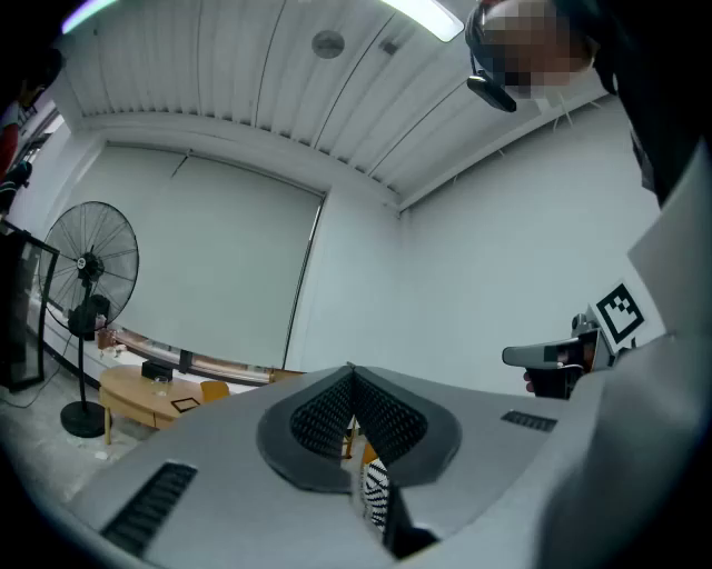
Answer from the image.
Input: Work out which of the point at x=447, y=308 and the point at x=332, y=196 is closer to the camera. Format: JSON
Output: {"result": "point at x=447, y=308"}
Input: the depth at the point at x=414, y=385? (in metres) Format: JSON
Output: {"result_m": 0.08}
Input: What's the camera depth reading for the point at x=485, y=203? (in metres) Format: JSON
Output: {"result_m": 1.19}
